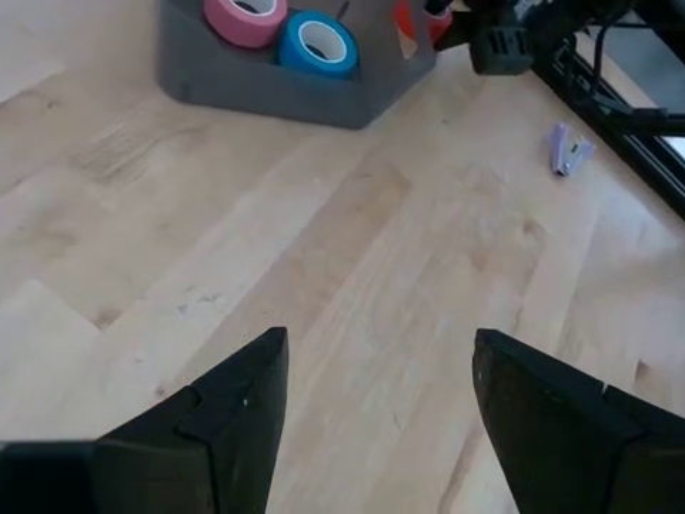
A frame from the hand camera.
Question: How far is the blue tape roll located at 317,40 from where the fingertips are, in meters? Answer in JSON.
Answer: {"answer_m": 0.342}

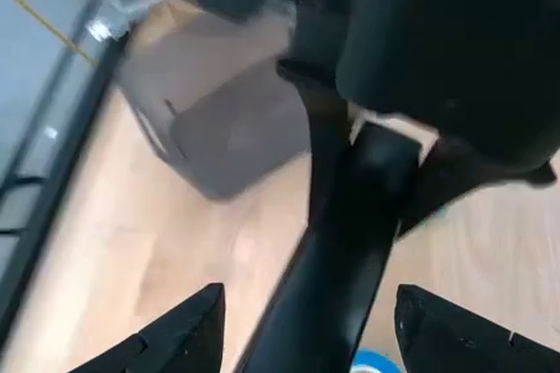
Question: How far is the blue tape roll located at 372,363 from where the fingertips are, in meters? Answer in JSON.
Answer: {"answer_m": 0.178}

